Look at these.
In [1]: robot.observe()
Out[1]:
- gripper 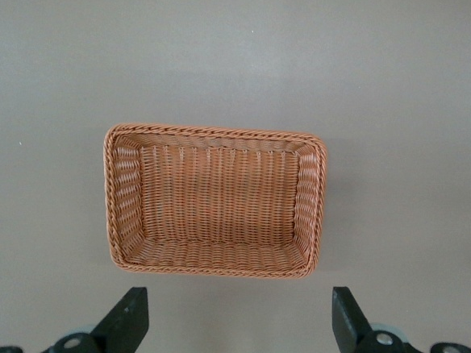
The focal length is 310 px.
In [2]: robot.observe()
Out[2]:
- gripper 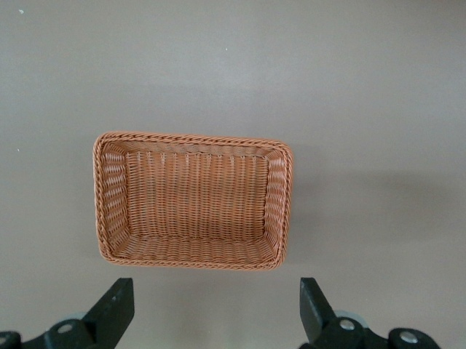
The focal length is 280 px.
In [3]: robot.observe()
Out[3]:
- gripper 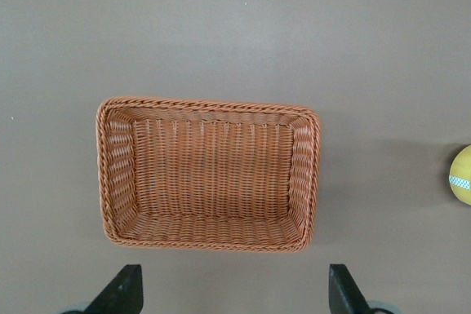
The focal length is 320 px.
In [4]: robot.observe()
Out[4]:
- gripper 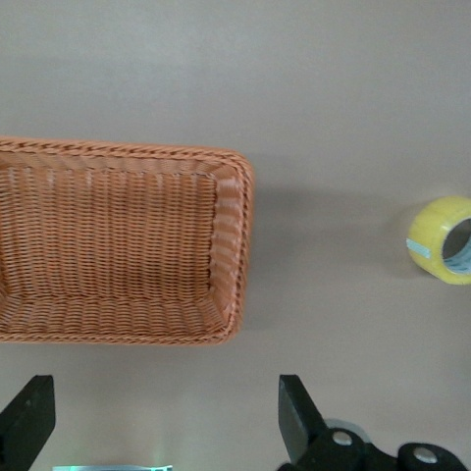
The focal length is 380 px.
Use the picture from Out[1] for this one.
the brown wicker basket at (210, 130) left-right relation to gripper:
left
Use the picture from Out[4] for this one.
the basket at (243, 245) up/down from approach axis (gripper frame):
3.2 cm up
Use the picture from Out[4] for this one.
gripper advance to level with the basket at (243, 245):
27.0 cm
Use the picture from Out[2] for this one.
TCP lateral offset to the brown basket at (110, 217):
21.7 cm to the left
